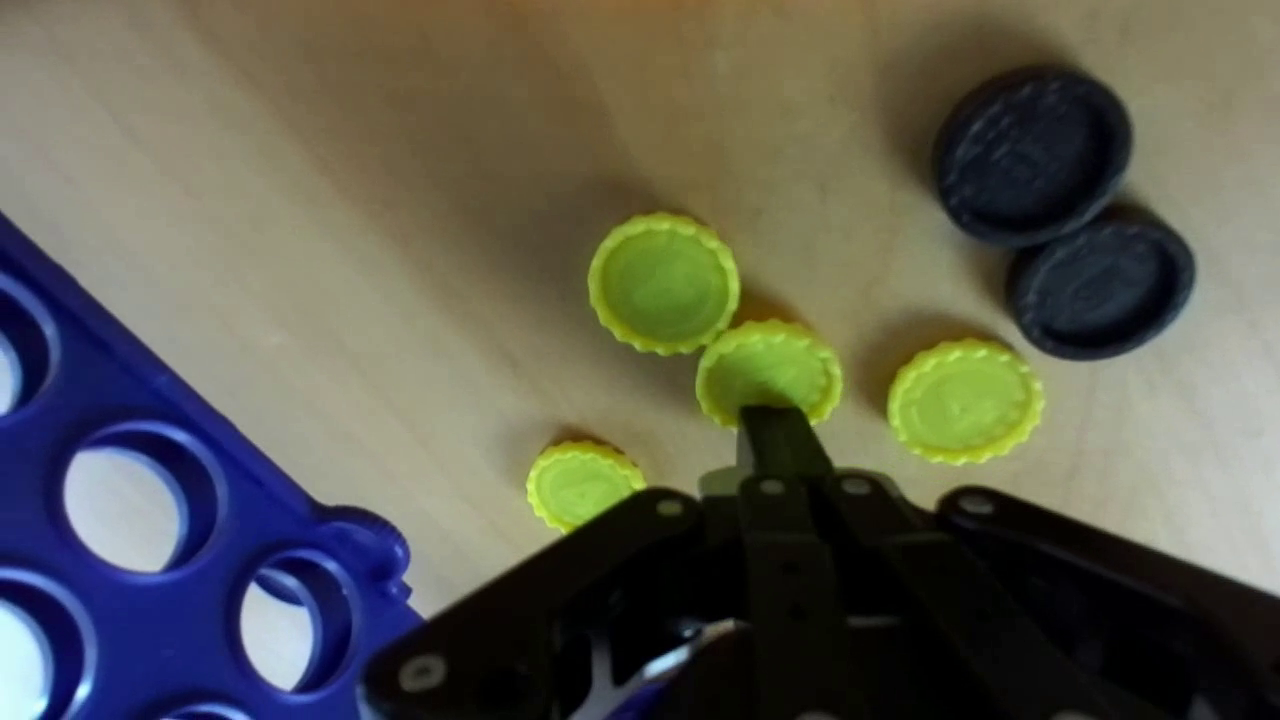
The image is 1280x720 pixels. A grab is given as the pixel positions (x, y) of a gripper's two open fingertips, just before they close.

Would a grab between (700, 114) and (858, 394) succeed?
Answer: No

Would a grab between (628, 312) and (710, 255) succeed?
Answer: No

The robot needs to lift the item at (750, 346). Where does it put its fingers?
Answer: [[606, 173], [779, 426]]

